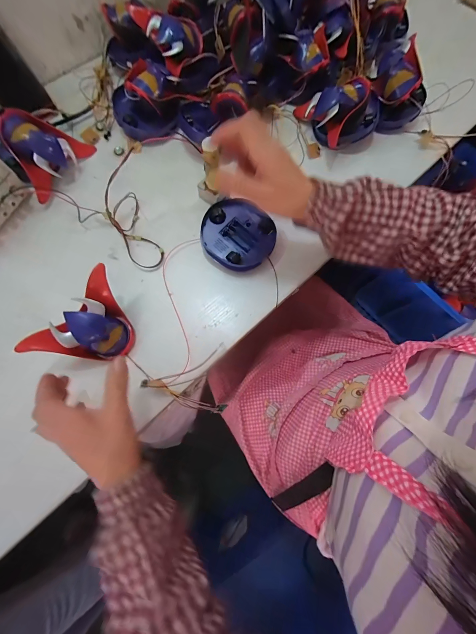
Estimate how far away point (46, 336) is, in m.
0.289
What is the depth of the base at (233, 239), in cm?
38.6
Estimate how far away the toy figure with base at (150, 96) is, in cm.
42.4
